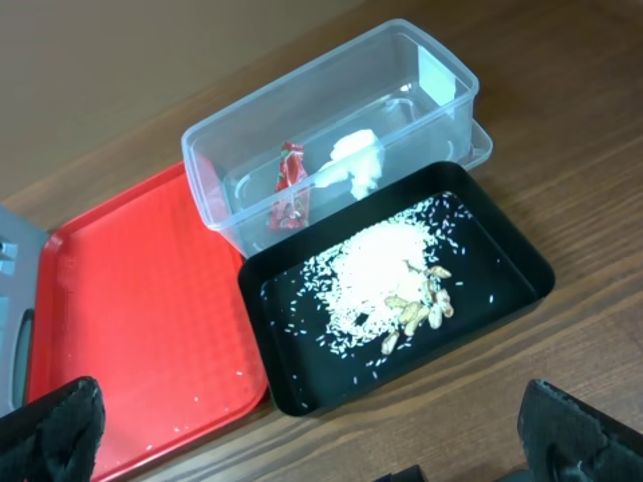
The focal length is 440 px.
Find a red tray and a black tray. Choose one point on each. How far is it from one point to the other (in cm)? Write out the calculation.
Red tray: at (144, 327), depth ≈ 52.5 cm
Black tray: at (497, 267), depth ≈ 42.2 cm
Offset in the image plane ≈ 39.2 cm
Depth offset = 52.5 - 42.2 = 10.3 cm
Total distance = sqrt(offset in the image plane^2 + depth offset^2) = sqrt(39.2^2 + 10.3^2) = 40.5 cm
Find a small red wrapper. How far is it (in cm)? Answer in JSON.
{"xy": [290, 212], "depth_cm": 45.8}
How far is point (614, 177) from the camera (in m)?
0.433
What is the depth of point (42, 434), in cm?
7.4
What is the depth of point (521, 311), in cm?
37.9
